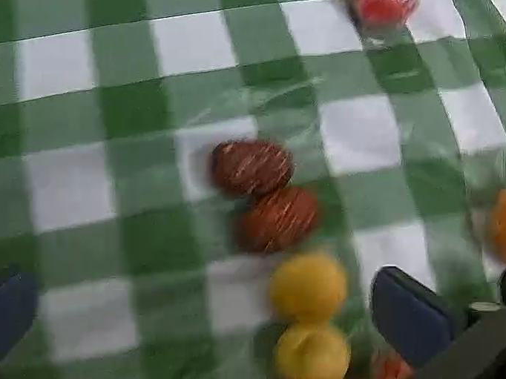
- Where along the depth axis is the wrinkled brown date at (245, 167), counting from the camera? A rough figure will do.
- 0.21 meters
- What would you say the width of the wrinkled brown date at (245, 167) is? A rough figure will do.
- 0.02 meters
